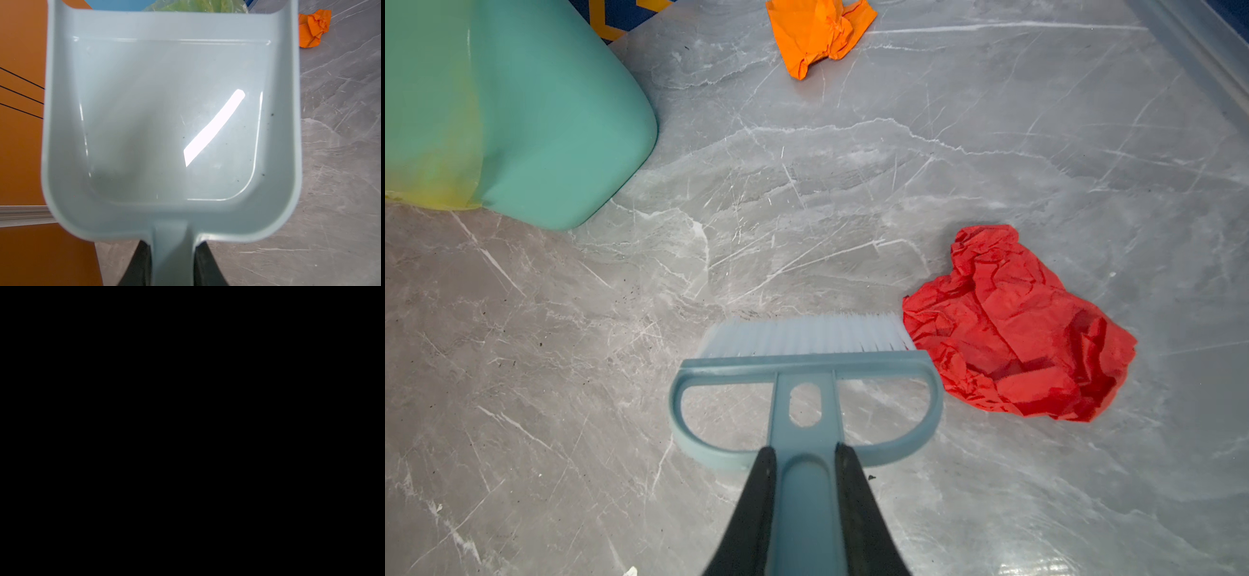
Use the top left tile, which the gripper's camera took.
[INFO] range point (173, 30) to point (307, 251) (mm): 398
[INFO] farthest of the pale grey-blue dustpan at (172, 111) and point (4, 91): point (4, 91)
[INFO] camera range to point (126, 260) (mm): 488
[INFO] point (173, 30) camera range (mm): 91
